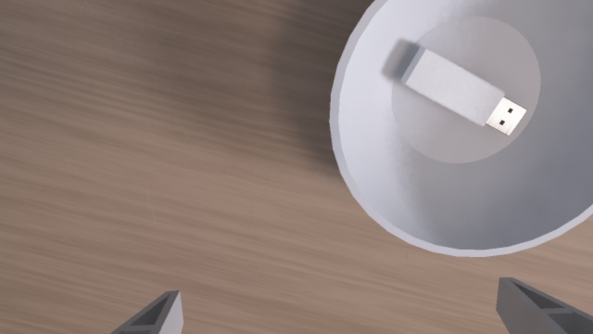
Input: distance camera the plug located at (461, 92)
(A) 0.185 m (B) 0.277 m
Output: A
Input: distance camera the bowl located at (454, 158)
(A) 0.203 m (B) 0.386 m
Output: A
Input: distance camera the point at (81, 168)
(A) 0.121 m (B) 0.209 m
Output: B
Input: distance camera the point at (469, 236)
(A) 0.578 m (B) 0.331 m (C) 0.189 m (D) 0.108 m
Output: C
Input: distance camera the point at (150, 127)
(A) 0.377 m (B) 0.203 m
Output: B
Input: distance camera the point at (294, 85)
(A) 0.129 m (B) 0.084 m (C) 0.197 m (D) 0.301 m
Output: C
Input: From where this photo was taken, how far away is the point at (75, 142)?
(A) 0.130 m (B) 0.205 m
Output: B
